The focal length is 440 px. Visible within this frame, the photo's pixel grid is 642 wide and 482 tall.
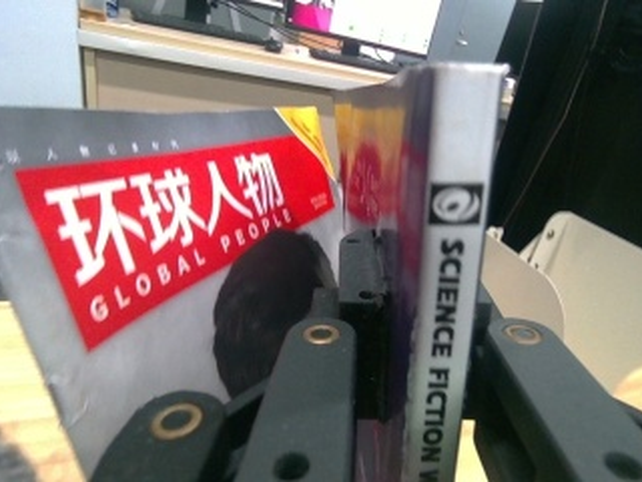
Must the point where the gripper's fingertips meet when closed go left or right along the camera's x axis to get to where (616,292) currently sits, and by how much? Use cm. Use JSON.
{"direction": "right", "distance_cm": 22.7}

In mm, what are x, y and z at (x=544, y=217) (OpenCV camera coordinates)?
(798, -82, 1499)

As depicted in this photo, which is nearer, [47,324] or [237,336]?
[47,324]

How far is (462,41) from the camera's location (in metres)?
4.415

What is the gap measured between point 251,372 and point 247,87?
51.87 inches

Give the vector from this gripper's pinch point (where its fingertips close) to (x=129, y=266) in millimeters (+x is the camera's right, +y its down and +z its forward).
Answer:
(-76, 0, 26)

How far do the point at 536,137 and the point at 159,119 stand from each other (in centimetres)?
149.7

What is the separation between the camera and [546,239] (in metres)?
0.386

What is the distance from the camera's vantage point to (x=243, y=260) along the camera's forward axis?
0.633 ft

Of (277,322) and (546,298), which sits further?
(546,298)

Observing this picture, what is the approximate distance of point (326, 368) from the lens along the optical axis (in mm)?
65

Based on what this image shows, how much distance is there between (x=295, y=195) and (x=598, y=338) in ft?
0.969

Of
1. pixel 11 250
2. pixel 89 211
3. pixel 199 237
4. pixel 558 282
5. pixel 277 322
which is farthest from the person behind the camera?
pixel 558 282

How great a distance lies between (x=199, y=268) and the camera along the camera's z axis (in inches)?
6.65

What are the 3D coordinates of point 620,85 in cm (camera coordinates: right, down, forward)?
(93.9, -48.8, 129.4)

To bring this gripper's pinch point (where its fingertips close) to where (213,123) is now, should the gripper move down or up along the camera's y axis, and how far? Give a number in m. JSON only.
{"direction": "up", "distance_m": 0.058}

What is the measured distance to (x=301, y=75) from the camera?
138.5 cm

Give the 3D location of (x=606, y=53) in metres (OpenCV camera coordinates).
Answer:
(0.878, -0.577, 1.271)

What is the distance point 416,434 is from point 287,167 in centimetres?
18.8

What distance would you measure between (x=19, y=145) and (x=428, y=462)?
117 mm

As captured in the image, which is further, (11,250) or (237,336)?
(237,336)

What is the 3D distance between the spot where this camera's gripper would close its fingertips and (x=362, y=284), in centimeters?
2.8

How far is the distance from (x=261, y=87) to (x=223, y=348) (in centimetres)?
133.3

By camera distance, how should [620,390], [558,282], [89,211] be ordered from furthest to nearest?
[620,390]
[558,282]
[89,211]

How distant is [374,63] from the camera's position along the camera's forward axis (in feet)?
5.735

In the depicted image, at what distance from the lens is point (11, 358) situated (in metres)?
0.347

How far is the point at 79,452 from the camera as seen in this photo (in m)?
0.115
